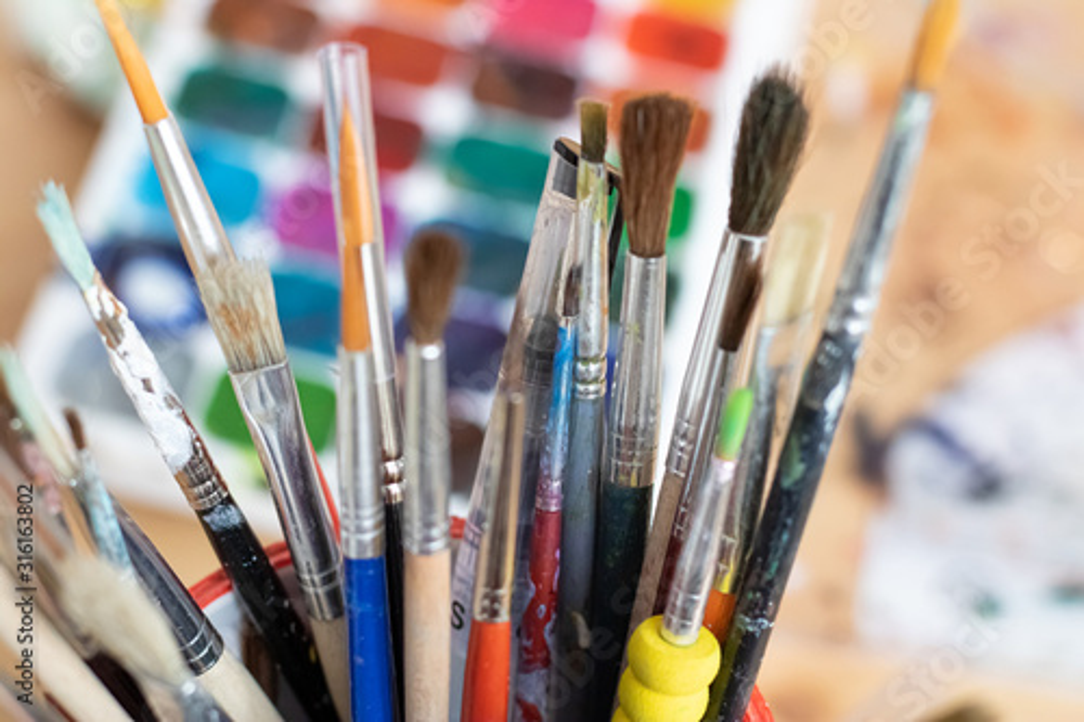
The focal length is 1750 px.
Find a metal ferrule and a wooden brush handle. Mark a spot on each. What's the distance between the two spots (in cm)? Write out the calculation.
Metal ferrule: pixel (707, 365), depth ≈ 28.8 cm
Wooden brush handle: pixel (428, 636), depth ≈ 27.4 cm
Offset in the image plane ≈ 6.2 cm
Depth offset = 28.8 - 27.4 = 1.4 cm
Total distance = √(offset in the image plane² + depth offset²) = √(6.2² + 1.4²) = 6.4 cm
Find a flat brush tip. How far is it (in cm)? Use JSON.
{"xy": [651, 165], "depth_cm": 27.4}
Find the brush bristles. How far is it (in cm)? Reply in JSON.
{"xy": [768, 150], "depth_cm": 26.8}
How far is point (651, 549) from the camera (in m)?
0.299
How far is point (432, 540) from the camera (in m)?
0.265
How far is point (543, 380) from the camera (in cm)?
30.0
